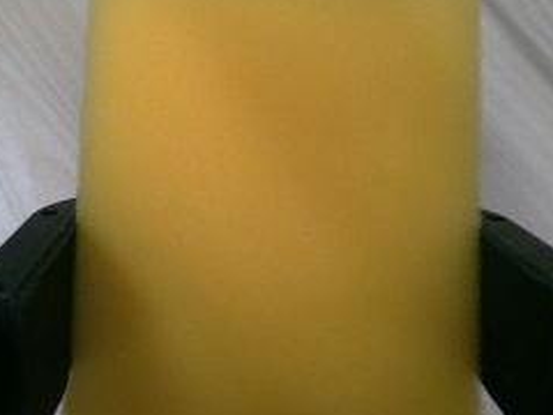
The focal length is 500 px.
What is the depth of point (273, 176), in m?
0.082
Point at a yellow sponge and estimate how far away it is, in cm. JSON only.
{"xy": [279, 227], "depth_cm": 8.1}
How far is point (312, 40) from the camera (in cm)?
8.2
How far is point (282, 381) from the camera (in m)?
0.080
